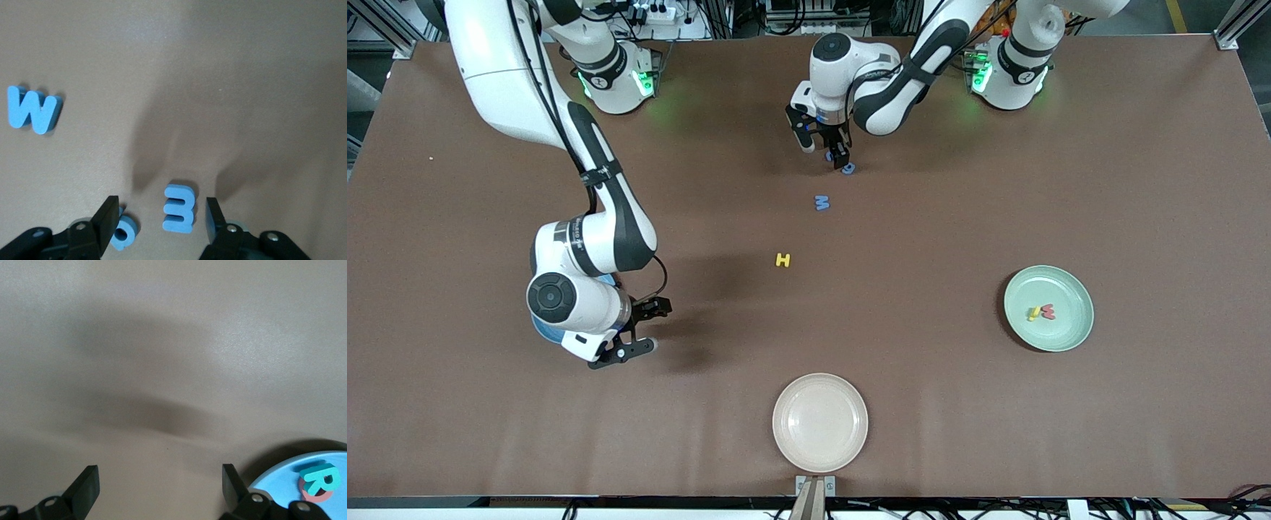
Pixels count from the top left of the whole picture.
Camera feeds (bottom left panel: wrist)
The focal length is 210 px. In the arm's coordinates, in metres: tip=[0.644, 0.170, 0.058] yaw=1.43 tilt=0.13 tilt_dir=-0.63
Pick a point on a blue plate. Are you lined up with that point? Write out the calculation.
Blue plate: pixel (281, 482)
Where the gripper would land: (167, 434)
Offset right in the picture ≈ 0.121 m
Offset up in the picture ≈ -0.050 m
Picture right, in the arm's axes = (cos(yaw), sin(yaw)) = (cos(1.43), sin(1.43)) = (0.140, 0.990)
Picture up, in the arm's axes = (-sin(yaw), cos(yaw)) = (-0.990, 0.140)
Move = offset right × picture right + offset up × picture up = 0.121 × (0.140, 0.990) + (-0.050) × (-0.990, 0.140) = (0.066, 0.113) m
Target = tip + move = (0.644, 0.170) + (0.066, 0.113) = (0.710, 0.283) m
Distance to move = √(0.066² + 0.113²) = 0.131 m
Lined up (within 0.02 m)? 0.131 ≥ 0.02, so no
